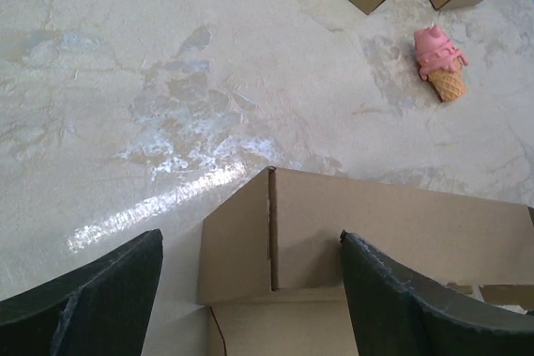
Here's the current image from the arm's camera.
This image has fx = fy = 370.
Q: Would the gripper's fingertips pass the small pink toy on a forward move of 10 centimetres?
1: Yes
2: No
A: 2: No
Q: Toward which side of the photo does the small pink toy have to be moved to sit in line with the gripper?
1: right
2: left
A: 2: left
